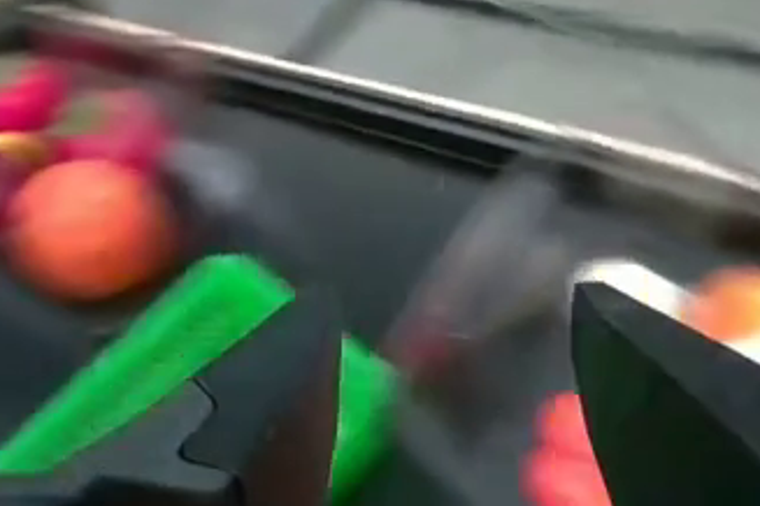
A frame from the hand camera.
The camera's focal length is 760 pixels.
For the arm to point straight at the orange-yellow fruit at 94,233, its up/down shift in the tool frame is 10 cm down.
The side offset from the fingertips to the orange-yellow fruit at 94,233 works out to 17 cm to the left.
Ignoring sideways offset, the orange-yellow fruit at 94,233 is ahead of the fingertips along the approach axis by 27 cm.
